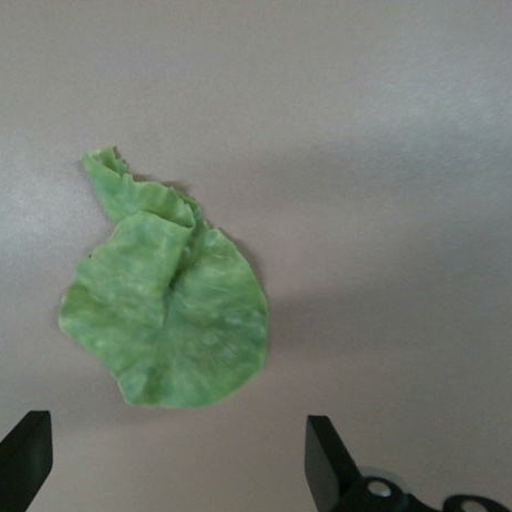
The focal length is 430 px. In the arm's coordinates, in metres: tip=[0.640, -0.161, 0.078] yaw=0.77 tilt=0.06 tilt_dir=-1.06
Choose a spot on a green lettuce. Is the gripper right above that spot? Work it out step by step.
Green lettuce: at (166, 303)
Spot straight below the gripper: (189, 365)
Offset right in the picture ≈ -0.011 m
Offset up in the picture ≈ 0.034 m
Picture right, in the arm's axes = (cos(yaw), sin(yaw)) = (cos(0.77), sin(0.77)) = (0.718, 0.696)
Picture up, in the arm's axes = (-sin(yaw), cos(yaw)) = (-0.696, 0.718)
Move = offset right × picture right + offset up × picture up = -0.011 × (0.718, 0.696) + 0.034 × (-0.696, 0.718) = (-0.032, 0.017) m
Goal = tip + move = (0.640, -0.161) + (-0.032, 0.017) = (0.608, -0.144) m
Length of the move = √((-0.032)² + 0.017²) = 0.036 m
Lined up (within 0.02 m)? 0.036 ≥ 0.02, so no
